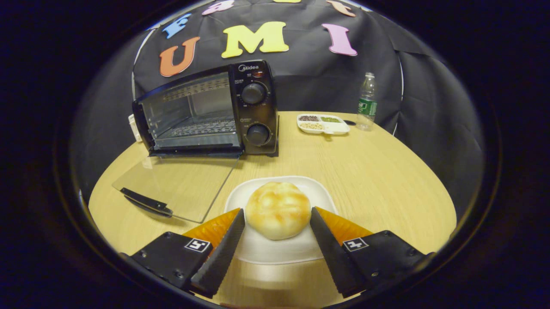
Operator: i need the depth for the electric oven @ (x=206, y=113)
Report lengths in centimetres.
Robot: 40.6
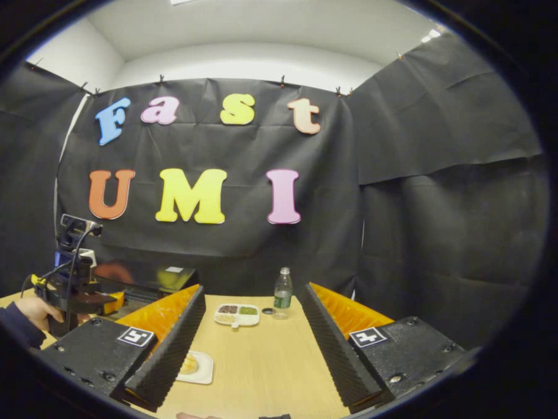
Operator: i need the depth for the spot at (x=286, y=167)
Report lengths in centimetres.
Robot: 103.7
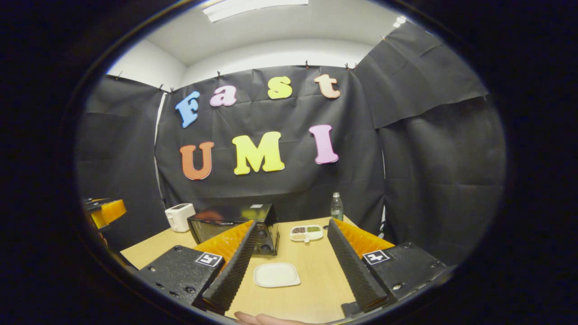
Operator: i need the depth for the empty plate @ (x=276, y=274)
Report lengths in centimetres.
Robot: 35.6
